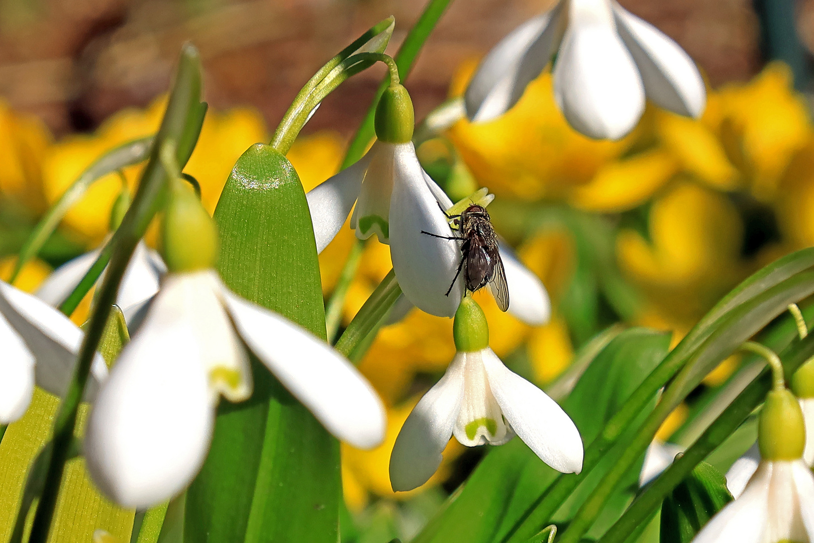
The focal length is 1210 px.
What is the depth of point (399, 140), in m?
0.11
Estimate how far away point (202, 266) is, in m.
0.09
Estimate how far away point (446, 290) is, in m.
0.11
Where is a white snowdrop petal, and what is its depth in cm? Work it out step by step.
Position in the image: (151, 417)
Endpoints: (128, 506), (176, 321)
Span in the image = √((176 − 128)² + (506 − 321)²) = 191 px
Real span ≈ 1.3 cm
Depth = focal length × real span / span in the image = 1210 × 1.3 / 191 = 8.2 cm
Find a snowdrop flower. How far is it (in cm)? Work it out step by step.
Position in the image: (204, 370)
Endpoints: (85, 446), (295, 324)
Span in the image = √((295 − 85)² + (446 − 324)²) = 243 px
Real span ≈ 1.7 cm
Depth = focal length × real span / span in the image = 1210 × 1.7 / 243 = 8.5 cm
